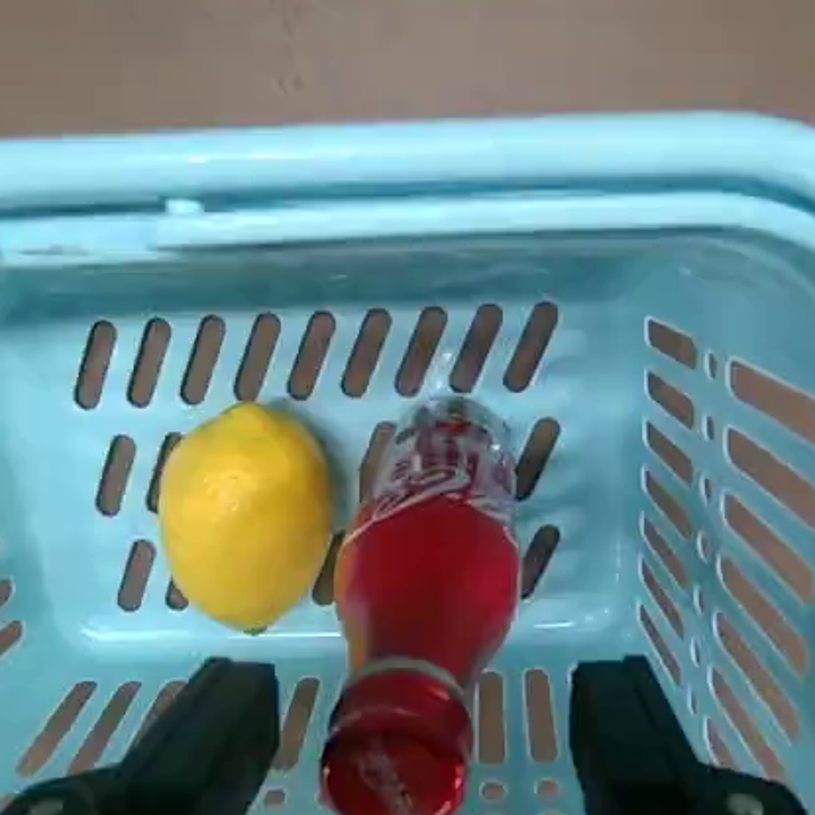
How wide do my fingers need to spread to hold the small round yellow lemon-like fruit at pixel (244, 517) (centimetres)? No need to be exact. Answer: 6 cm wide.
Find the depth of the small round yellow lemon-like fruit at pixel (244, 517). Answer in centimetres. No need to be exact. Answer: Estimated at 26 cm.
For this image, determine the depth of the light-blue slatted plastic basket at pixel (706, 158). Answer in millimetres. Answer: The camera is 113 mm from the light-blue slatted plastic basket at pixel (706, 158).
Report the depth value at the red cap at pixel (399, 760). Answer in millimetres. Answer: Approximately 137 mm.
